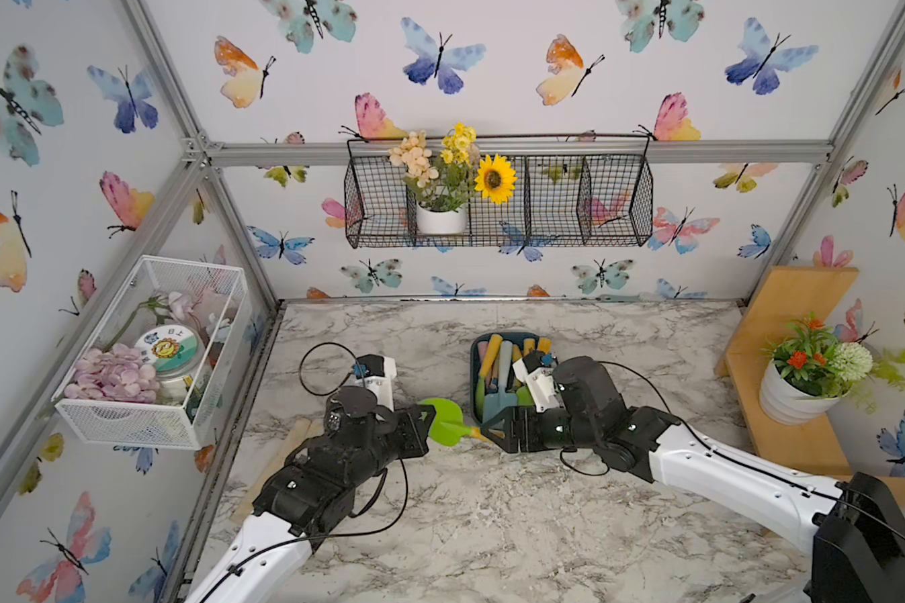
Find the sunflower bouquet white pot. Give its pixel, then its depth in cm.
(443, 174), 88.0 cm
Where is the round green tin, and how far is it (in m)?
(173, 350), 0.667 m
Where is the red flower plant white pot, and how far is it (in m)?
(805, 375), 0.832 m
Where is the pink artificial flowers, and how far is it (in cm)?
(119, 373), 60.8 cm
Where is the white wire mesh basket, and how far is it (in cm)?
(160, 363), 65.2 cm
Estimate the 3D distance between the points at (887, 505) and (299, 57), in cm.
100.0
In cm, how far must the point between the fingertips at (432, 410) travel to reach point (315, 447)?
22.8
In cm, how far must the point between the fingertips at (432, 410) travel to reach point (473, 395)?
23.7
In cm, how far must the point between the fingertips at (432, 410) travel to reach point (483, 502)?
25.1
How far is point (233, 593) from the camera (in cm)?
45.5
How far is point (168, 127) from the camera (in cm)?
88.3
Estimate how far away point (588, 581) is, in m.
0.83
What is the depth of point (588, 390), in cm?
62.3
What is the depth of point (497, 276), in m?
1.22
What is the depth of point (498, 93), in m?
0.90
